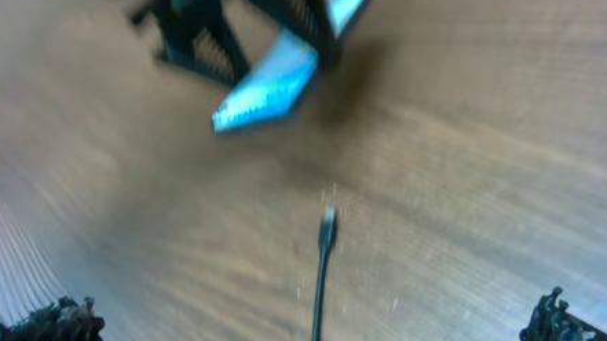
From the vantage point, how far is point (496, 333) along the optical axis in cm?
24.1

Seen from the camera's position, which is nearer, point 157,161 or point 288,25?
point 288,25

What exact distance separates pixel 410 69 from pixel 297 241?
16.6 centimetres

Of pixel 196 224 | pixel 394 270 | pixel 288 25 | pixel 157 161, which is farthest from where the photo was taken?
pixel 157 161

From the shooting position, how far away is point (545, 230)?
0.833ft

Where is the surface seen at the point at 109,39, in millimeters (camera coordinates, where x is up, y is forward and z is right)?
(195, 663, -288)

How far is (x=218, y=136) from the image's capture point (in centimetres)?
43.2

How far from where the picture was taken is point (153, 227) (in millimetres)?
410

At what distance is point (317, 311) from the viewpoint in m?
0.294

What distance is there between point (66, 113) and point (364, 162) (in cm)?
46.0

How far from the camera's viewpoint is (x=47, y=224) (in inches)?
19.51

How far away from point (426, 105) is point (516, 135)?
0.072 metres

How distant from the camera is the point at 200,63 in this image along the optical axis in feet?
0.994

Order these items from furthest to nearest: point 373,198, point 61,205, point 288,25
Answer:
1. point 61,205
2. point 373,198
3. point 288,25

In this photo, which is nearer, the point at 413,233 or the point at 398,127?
the point at 413,233

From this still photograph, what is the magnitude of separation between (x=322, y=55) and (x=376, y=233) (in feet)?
0.404

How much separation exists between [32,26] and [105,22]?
0.197 metres

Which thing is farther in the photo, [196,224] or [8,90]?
[8,90]

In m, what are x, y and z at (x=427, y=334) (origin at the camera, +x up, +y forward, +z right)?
(-0.095, 0.257, 0.072)

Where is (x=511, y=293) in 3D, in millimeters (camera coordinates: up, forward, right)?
(-69, 247, 116)

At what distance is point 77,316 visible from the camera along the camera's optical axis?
0.090 metres

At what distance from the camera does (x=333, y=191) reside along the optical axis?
13.26 inches

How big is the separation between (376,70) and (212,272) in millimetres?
214
